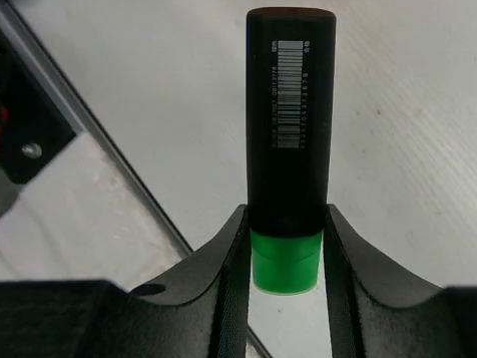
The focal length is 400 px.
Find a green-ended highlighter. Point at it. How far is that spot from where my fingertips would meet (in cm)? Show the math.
Where the fingertips would meet: pixel (288, 205), depth ≈ 14.9 cm
Green-ended highlighter: pixel (290, 40), depth ≈ 10.5 cm
Forward = object depth − fingertip depth = 10.5 − 14.9 = -4.4 cm
Right of the fingertips ≈ 0.1 cm
Down from the fingertips ≈ -4.9 cm
Straight-line distance = √(forward² + right² + down²) = √((-4.4)² + 0.1² + (-4.9)²) = 6.6 cm
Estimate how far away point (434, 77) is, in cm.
29.5
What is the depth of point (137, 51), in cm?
33.5
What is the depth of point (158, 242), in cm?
32.5
